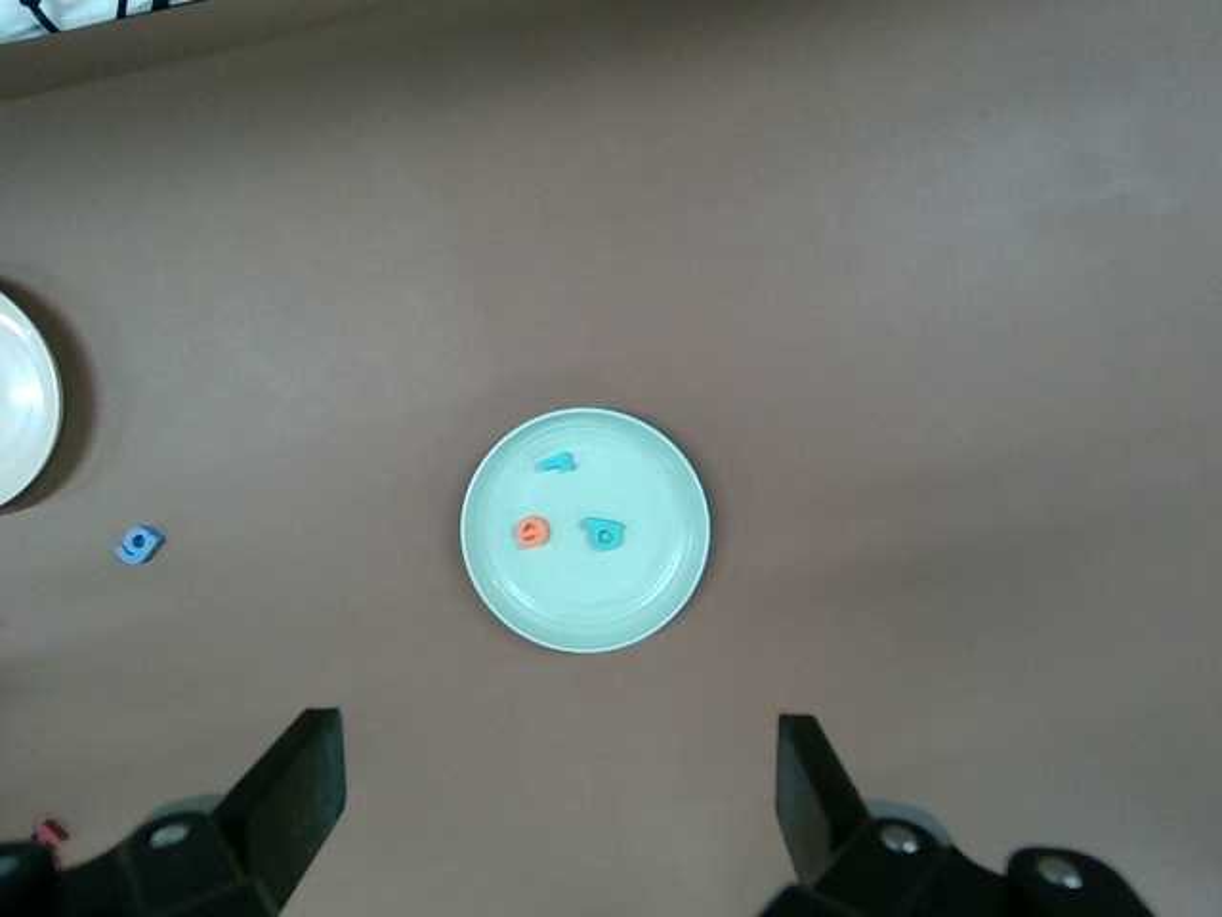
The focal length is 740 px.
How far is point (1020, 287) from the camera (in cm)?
60.3
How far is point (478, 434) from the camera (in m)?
0.609
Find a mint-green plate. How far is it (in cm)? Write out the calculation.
Pixel: (575, 593)
Endpoints: (461, 531), (709, 531)
Size in the image = 709 - 461 = 248 px
Physical size ≈ 20.0 cm
Distance from the camera = focal length · physical size / size in the image = 740 · 20.0 / 248 = 59.7 cm
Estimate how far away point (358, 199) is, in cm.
59.0
